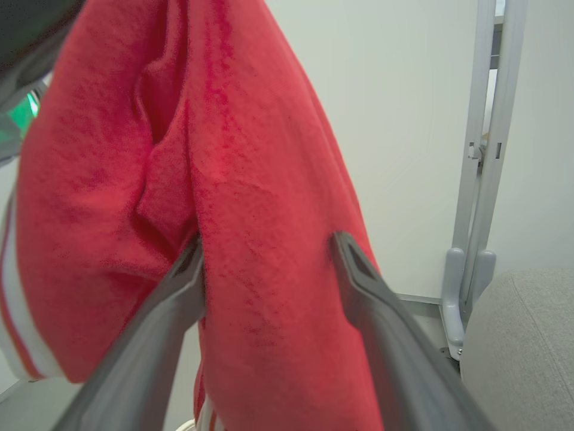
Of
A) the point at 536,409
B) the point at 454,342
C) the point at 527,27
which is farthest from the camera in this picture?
the point at 454,342

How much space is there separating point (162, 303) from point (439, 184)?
780 millimetres

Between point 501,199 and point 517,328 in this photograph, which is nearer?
point 517,328

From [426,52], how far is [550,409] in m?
0.65

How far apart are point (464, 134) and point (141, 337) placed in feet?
2.58

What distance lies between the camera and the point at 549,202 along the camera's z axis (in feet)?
2.22

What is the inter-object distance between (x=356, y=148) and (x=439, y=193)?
0.749 ft

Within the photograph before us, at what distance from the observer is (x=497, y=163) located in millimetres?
686

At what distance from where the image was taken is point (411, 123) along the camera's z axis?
71.1cm

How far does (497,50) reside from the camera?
2.045ft

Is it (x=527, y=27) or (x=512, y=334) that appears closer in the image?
(x=512, y=334)

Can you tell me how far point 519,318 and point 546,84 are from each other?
49.3 cm

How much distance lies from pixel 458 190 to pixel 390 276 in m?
0.29

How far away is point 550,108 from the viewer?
2.042 ft

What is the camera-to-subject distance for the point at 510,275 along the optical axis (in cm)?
50.2

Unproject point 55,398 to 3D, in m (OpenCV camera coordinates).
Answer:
(-0.576, 0.460, 0.664)

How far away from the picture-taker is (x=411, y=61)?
0.67 metres

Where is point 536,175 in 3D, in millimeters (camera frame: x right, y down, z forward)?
(540, -86, 669)

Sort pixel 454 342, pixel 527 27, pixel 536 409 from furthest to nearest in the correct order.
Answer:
1. pixel 454 342
2. pixel 527 27
3. pixel 536 409

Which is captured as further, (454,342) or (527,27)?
(454,342)

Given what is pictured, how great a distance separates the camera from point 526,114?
638 mm

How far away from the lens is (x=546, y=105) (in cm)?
62.2

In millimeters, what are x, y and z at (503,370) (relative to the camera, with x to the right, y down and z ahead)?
(275, 196, 387)
